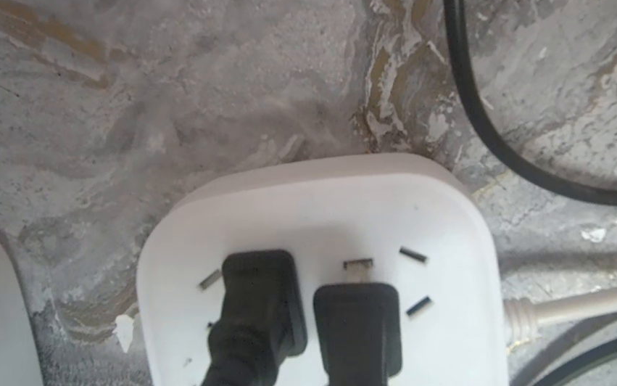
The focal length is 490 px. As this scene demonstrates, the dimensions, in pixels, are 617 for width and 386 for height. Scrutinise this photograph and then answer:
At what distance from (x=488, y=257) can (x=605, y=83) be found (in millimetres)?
63

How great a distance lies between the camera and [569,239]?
146mm

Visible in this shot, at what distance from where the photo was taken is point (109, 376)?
0.587 feet

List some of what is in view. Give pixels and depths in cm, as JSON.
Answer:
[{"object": "power strip", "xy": [449, 226], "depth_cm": 11.8}]

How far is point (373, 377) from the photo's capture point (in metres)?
0.101

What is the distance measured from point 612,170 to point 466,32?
60 millimetres

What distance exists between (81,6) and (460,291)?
0.131 metres

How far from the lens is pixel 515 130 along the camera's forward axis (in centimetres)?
14.0

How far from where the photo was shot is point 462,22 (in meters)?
0.133

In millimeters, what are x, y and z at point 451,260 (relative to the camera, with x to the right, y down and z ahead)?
(36, 16, 120)

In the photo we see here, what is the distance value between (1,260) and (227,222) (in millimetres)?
86

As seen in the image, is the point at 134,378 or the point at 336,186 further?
the point at 134,378

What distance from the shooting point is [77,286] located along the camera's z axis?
17.2 centimetres

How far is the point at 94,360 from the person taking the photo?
178mm

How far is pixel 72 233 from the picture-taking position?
167mm

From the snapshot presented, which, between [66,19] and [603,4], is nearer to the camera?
[603,4]

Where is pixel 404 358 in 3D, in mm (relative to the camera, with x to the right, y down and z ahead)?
(26, 40, 128)
